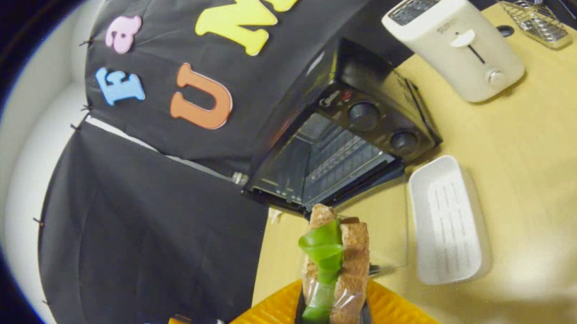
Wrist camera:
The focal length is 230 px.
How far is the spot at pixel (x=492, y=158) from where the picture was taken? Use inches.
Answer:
7.7 inches
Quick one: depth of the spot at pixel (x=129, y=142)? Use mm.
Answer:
927 millimetres
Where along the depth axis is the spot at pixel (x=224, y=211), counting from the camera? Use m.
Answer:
1.163 metres
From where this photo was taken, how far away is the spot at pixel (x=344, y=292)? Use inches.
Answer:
3.5 inches
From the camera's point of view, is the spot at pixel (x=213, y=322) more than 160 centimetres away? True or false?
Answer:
false
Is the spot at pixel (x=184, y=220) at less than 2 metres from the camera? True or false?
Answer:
true
